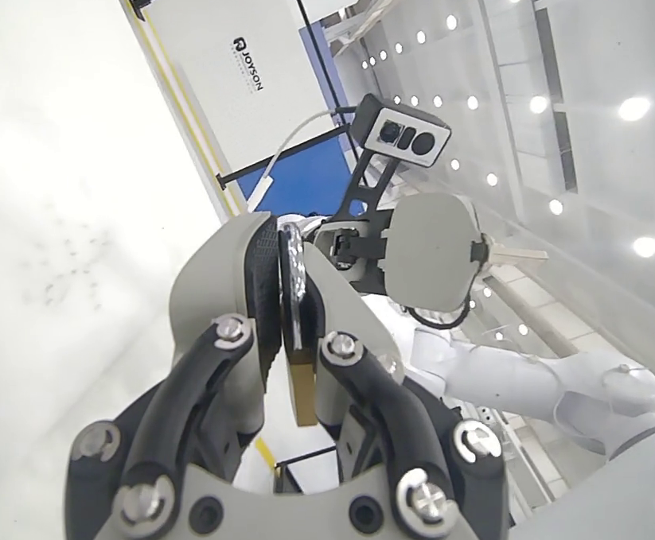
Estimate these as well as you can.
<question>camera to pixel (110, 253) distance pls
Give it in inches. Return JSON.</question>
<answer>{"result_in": 13}</answer>
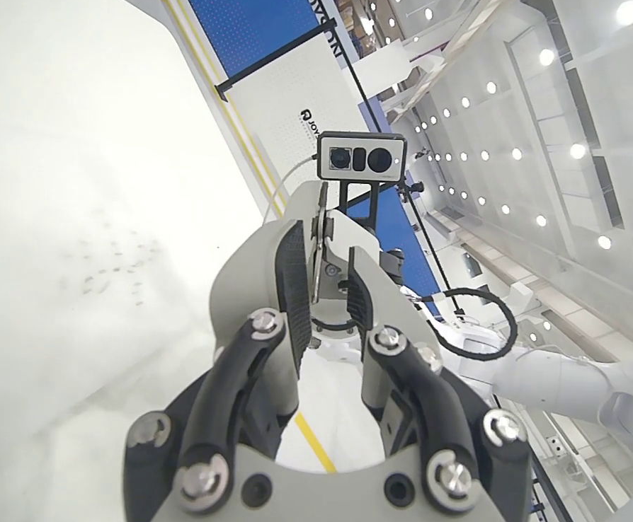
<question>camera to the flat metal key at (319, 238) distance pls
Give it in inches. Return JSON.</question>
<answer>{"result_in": 6}</answer>
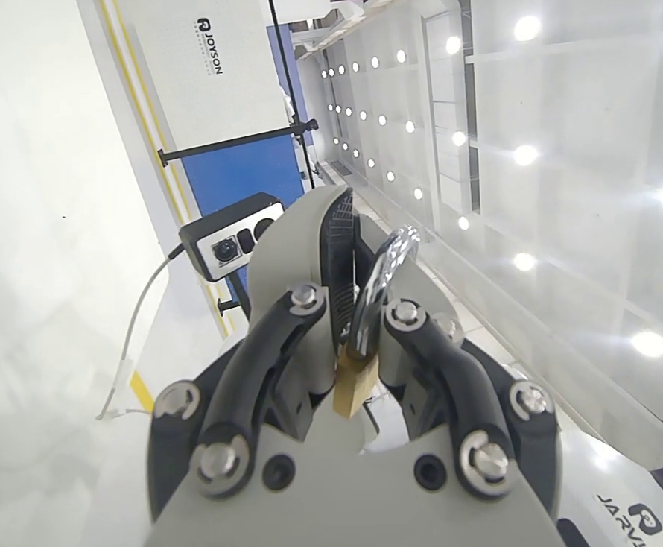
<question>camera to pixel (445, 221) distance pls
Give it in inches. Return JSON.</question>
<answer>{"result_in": 249}</answer>
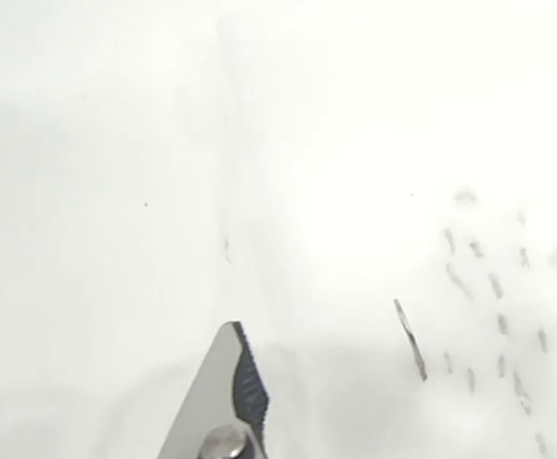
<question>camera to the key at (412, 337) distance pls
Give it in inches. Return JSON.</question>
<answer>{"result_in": 6}</answer>
